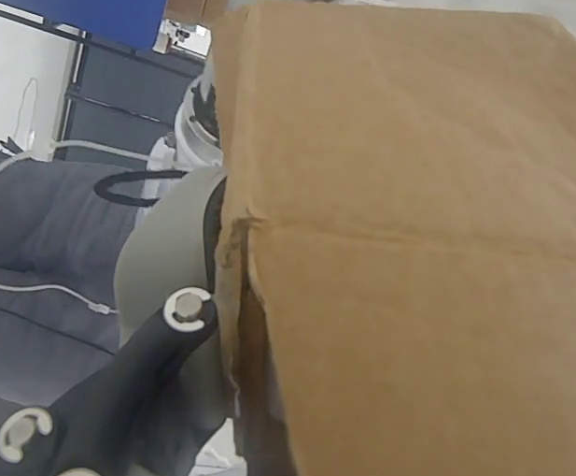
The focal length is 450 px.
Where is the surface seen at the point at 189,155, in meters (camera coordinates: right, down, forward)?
(-0.076, -0.064, 0.339)

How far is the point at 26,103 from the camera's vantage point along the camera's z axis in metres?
3.06

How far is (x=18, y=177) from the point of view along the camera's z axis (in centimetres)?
73.6

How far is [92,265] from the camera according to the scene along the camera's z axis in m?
0.73

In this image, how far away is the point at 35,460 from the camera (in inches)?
2.57

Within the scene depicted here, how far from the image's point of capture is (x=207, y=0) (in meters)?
0.74

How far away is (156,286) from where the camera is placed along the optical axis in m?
0.11

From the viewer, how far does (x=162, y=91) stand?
4.04 m

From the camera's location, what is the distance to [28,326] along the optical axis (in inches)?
26.35

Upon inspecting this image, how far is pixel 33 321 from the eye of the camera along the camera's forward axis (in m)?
0.67
